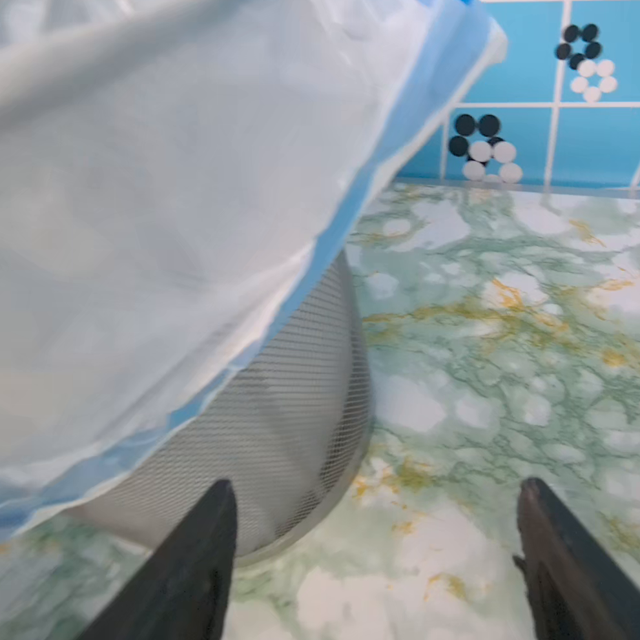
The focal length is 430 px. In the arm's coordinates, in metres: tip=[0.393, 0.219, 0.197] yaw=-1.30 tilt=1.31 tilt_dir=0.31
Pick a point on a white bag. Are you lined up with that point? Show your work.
White bag: pixel (46, 177)
Going straight down, the gripper lands: below the image
Gap right in the image ≈ -0.054 m
Gap up in the image ≈ 0.035 m
Image right, in the arm's axes = (cos(yaw), sin(yaw)) = (cos(-1.30), sin(-1.30)) = (0.267, -0.964)
Image up, in the arm's axes = (-sin(yaw), cos(yaw)) = (0.964, 0.267)
Move = gap right × image right + gap up × image up = -0.054 × (0.267, -0.964) + 0.035 × (0.964, 0.267) = (0.019, 0.061) m
Target = tip + move = (0.393, 0.219) + (0.019, 0.061) = (0.412, 0.280) m
Length of the move = √(0.019² + 0.061²) = 0.064 m
Lined up (within 0.02 m)? 0.064 ≥ 0.02, so no
